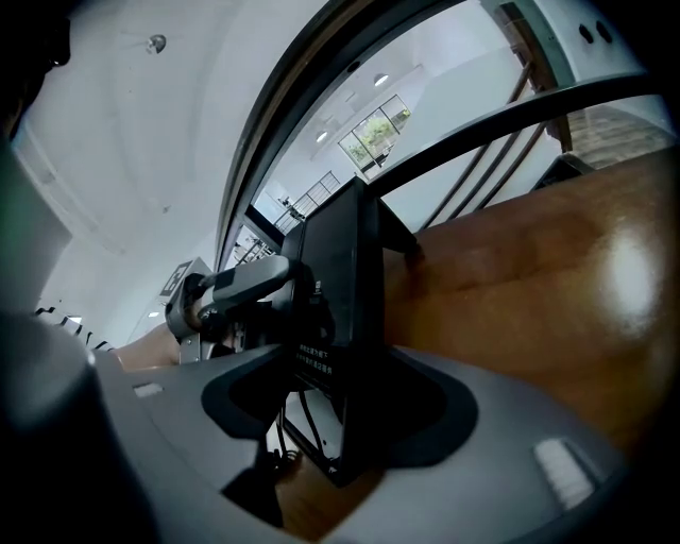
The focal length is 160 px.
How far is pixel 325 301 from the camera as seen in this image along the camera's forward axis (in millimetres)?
97

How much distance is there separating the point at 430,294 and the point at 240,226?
0.671 meters

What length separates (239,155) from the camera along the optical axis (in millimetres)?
275

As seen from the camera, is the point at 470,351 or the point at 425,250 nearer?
the point at 470,351

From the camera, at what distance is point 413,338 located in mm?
119

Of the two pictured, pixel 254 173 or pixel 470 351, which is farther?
pixel 254 173

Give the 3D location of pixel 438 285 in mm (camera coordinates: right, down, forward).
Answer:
(89, 14, 132)

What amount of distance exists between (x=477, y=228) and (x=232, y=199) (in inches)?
21.69

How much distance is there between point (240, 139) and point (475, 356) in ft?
1.520

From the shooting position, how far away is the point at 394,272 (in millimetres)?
190

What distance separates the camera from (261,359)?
0.068 m

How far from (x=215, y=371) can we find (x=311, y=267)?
0.081 meters

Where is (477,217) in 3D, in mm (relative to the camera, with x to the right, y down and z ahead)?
(148, -56, 137)

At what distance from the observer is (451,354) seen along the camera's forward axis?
88 millimetres

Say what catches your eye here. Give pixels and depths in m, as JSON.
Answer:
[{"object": "telephone", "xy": [338, 287], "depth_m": 0.094}]

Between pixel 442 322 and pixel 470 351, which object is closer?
pixel 470 351

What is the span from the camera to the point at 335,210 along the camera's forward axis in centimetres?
11.0

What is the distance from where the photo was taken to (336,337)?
0.085 metres
